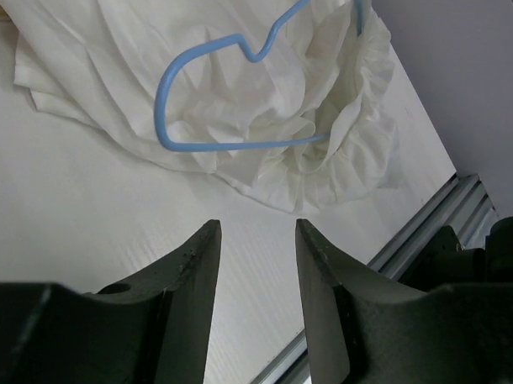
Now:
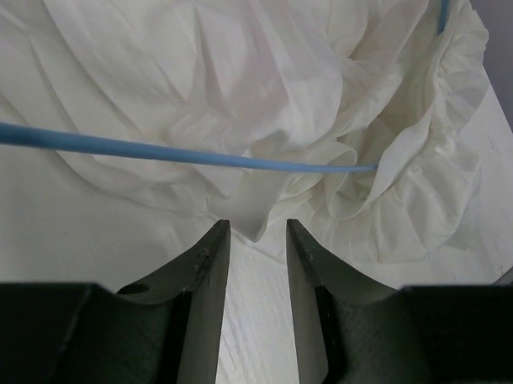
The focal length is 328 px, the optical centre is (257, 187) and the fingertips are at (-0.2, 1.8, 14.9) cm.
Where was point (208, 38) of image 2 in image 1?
[216, 47]
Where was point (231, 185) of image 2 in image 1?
[236, 149]
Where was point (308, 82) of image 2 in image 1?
[284, 77]
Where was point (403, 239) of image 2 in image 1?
[351, 184]
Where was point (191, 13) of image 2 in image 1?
[203, 31]
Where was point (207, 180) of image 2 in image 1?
[219, 147]
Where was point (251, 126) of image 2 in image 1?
[253, 106]
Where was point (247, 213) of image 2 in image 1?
[244, 170]
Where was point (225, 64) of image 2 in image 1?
[228, 65]
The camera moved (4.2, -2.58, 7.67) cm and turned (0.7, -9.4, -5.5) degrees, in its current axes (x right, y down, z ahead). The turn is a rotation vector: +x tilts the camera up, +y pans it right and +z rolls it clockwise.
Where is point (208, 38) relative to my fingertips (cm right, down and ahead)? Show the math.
In image 1: (216, 47)
Lens distortion: small
Without the rotation = (216, 47) rotated by (-0.7, 9.4, 5.5) degrees = (283, 52)
Shift in x = 283 - 208 = 75 px
Pixels from centre = 283 - 257 = 26 px
Depth = (focal length * move right - pixels from centre * move ahead) / shift = (328 * 4.2 - 26 * 7.67) / 75 = (1377.6 - 199.42) / 75 = 1178.18 / 75 = 15.7 cm
Right of the camera = (x - centre x) * depth / focal length = (208 - 257) * 15.7 / 328 = -2.3 cm
Down from the camera = (y - centre y) * depth / focal length = (38 - 187) * 15.7 / 328 = -7.1 cm
Offset = (right, down, depth) - fingertips = (-2.3, -7.1, 15.7) - (-0.2, 1.8, 14.9) = (-2.1, -8.9, 0.8) cm
Would the fingertips close on that exact spot? no
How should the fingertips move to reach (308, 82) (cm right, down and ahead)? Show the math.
In image 1: (284, 77)
Lens distortion: small
Without the rotation = (284, 77) rotated by (-0.7, 9.4, 5.5) degrees = (350, 84)
Shift in x = 350 - 308 = 42 px
Pixels from centre = 350 - 257 = 93 px
Depth = (focal length * move right - pixels from centre * move ahead) / shift = (328 * 4.2 - 93 * 7.67) / 42 = (1377.6 - 713.31) / 42 = 664.29 / 42 = 15.8 cm
Right of the camera = (x - centre x) * depth / focal length = (308 - 257) * 15.8 / 328 = 2.5 cm
Down from the camera = (y - centre y) * depth / focal length = (82 - 187) * 15.8 / 328 = -5.1 cm
Offset = (right, down, depth) - fingertips = (2.5, -5.1, 15.8) - (-0.2, 1.8, 14.9) = (2.7, -6.9, 0.9) cm
Would the fingertips close on that exact spot? no
